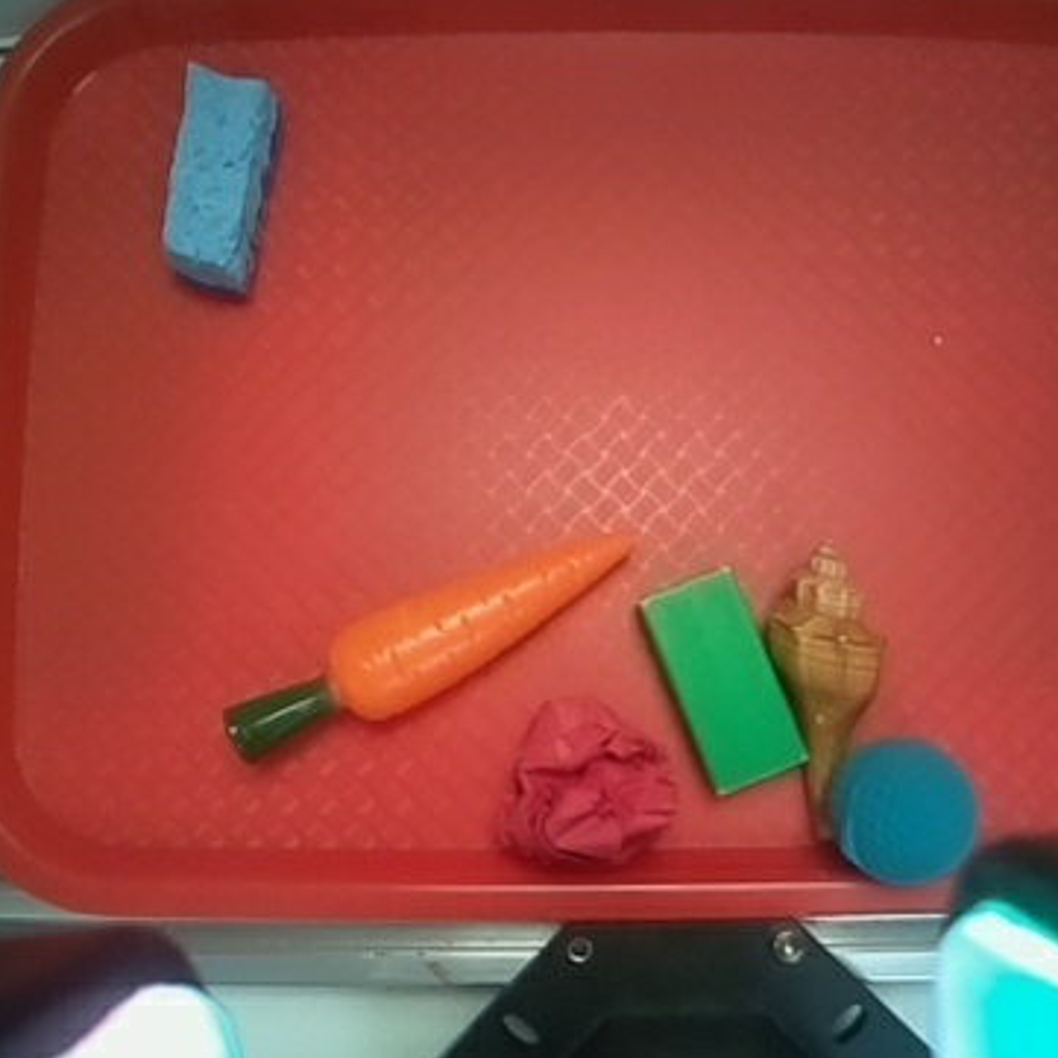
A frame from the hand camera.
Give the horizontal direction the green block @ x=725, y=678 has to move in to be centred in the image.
left
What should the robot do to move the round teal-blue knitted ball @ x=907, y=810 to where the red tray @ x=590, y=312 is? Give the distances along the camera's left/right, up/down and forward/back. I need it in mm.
left: 91, up: 152, forward: 27
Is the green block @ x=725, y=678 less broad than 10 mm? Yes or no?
No.
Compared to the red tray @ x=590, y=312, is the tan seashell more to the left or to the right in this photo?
right
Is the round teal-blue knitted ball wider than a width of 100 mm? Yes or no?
No.
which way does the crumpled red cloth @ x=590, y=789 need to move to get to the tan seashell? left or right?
right
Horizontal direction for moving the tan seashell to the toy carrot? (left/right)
left
